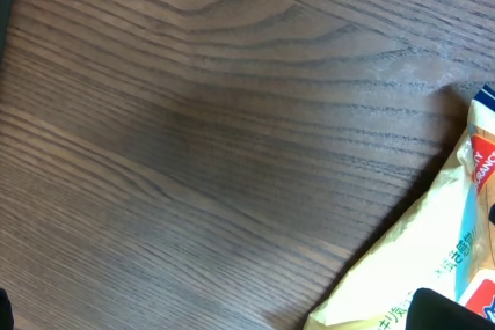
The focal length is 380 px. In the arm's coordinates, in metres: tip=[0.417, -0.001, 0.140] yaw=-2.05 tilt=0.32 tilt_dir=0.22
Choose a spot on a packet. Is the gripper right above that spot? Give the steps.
Packet: at (477, 244)
Going straight down, the gripper lands at: (249, 182)
Error right in the image ≈ 0.118 m
Error up in the image ≈ -0.019 m
Image right, in the arm's axes = (cos(yaw), sin(yaw)) = (cos(-2.05), sin(-2.05)) = (-0.461, -0.887)
Image up, in the arm's axes = (-sin(yaw), cos(yaw)) = (0.887, -0.461)
Move = error right · image right + error up · image up = 0.118 · (-0.461, -0.887) + (-0.019) · (0.887, -0.461) = (-0.071, -0.096) m
Goal = tip + move = (0.417, -0.001) + (-0.071, -0.096) = (0.346, -0.097) m
Length of the move = √((-0.071)² + (-0.096)²) = 0.119 m
Lined up (within 0.02 m)? 0.119 ≥ 0.02, so no
